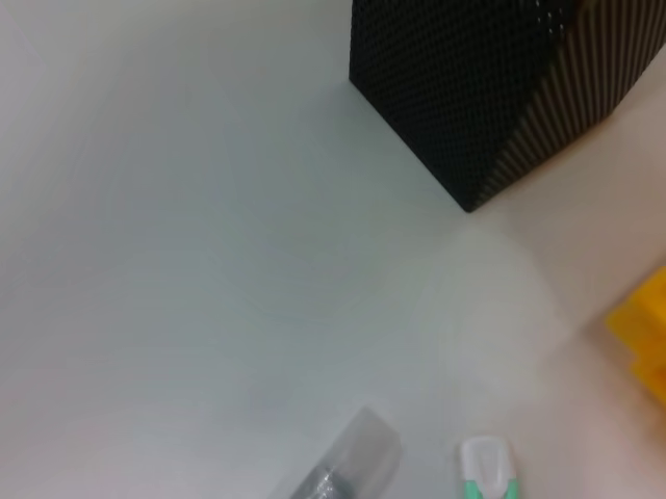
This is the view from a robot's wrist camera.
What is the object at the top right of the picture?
A black mesh container
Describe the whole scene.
Several objects sit around the edges of a plain, pale surface, leaving most of it empty. A black mesh container is at the top, something yellow is cut off at the right, and a clear item and a white and green item are partly visible at the bottom.
So how far away from us is the spot at pixel 451,416 in this picture? In inches, please.
7.8 inches
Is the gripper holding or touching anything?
No gripper fingers can be seen in the photo, and nothing appears to be held.
If you stretched a string from the pen holder at 468,84 straight to the spot at 344,468, how long would it be? In inches, please.
4.7 inches
